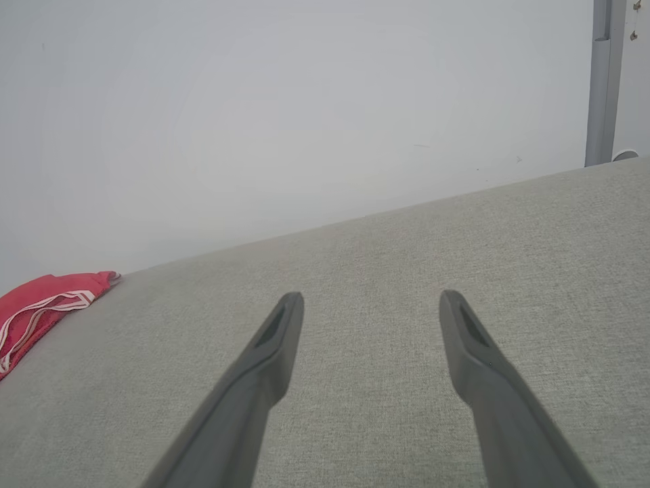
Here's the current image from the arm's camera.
The camera sees pixel <612, 150> at a depth of fifty-two centimetres.
The camera sees pixel <99, 459> at a depth of twenty-eight centimetres.
The camera sees pixel <169, 321> at a depth of forty centimetres.
The camera sees pixel <488, 186> at a depth of fifty-eight centimetres.
